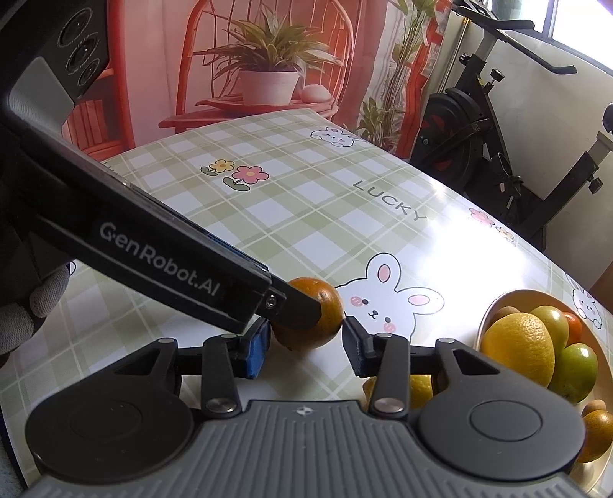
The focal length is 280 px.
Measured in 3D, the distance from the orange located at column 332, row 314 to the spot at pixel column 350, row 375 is 5 centimeters.
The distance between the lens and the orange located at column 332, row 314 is 14 centimeters.
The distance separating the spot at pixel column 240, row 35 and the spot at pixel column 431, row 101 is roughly 88 centimeters.
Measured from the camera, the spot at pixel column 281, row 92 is 57 centimeters away.
